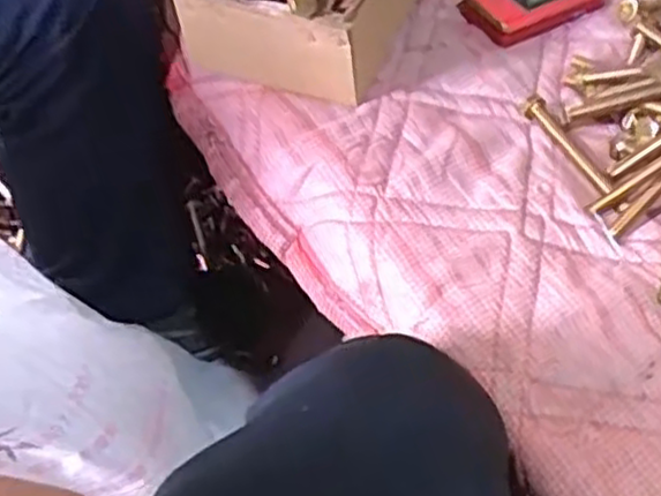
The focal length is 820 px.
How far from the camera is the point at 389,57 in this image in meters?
0.577

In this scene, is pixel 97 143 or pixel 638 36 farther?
pixel 97 143

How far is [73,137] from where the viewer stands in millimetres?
699

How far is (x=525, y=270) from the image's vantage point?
0.453m

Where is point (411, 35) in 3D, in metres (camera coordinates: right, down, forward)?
(0.059, -0.156, 0.592)

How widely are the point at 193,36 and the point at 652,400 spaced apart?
1.247 feet

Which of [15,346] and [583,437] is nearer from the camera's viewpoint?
[583,437]

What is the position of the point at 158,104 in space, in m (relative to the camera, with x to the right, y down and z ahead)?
(-0.148, -0.125, 0.726)

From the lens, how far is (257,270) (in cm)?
103.2

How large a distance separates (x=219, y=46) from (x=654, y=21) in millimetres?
322

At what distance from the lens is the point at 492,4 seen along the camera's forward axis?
580 millimetres

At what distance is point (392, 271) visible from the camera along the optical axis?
46.4 centimetres

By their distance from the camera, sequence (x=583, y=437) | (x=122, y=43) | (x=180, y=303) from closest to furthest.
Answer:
(x=583, y=437)
(x=122, y=43)
(x=180, y=303)

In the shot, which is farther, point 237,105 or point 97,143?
point 97,143

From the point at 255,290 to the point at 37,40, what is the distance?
470mm

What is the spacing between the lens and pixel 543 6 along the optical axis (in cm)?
58.9

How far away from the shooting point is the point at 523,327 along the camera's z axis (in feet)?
1.406

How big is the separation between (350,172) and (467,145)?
77 millimetres

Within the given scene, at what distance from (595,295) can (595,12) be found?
0.289m

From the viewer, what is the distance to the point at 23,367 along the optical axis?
0.580 meters

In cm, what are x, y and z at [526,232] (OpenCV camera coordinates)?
(11.5, -0.9, 46.9)

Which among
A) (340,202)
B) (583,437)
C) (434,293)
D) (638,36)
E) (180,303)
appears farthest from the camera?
(180,303)

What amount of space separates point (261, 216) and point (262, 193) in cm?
1.6
